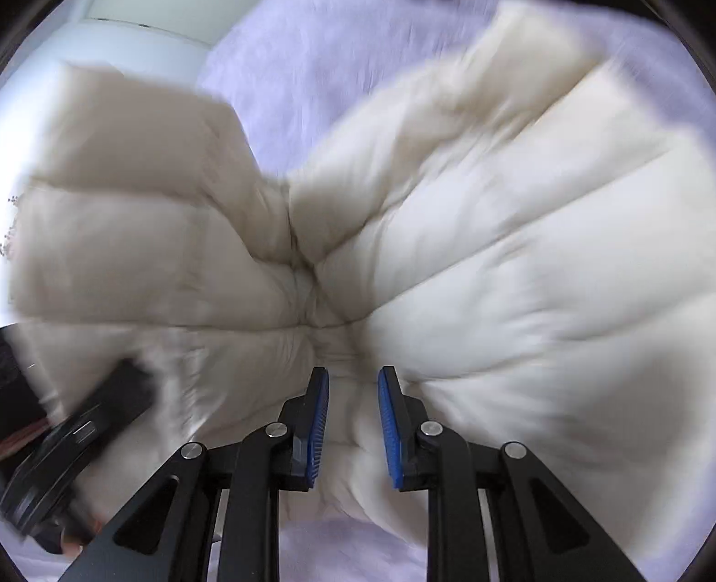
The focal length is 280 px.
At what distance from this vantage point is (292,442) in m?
0.07

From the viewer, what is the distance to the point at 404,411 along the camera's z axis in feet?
0.28

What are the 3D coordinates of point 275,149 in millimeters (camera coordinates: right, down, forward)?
(-87, -154, 268)

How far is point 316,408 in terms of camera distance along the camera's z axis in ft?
0.30

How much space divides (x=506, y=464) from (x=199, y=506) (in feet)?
0.28

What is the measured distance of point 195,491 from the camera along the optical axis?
0.05 m

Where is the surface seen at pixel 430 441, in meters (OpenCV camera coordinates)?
(0.021, 0.042, 0.070)

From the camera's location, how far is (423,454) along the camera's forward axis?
69mm

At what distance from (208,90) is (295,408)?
973 millimetres

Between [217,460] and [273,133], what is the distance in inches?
12.52

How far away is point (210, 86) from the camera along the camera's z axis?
62.4 cm

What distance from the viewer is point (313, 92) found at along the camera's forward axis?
23.3 cm

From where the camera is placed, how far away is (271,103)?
0.989ft

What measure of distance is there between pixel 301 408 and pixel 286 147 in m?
0.26

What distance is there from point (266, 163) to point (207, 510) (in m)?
0.31

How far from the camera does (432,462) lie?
0.218ft

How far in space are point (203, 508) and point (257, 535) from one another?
0.02 metres

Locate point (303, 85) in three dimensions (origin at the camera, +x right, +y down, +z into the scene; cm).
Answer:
(-5.8, -22.9, 24.7)
